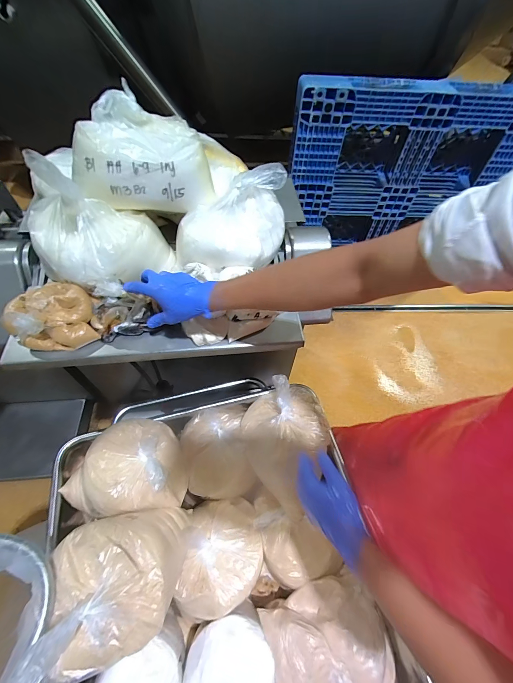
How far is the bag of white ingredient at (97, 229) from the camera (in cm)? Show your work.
Edges: (32, 185), (174, 267)
True size ≈ 30.1 cm
Size in the image = √((174 − 32)² + (267 − 185)²) = 164 px
Focal length ≈ 300 px
Depth = focal length × true size ÷ size in the image = 300 × 30.1 ÷ 164 = 55.1 cm
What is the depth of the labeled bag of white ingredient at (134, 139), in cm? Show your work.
Edges: (71, 170), (210, 170)
True size ≈ 27.4 cm
Size in the image = 210 − 71 = 139 px
Depth = focal length × true size ÷ size in the image = 300 × 27.4 ÷ 139 = 59.1 cm
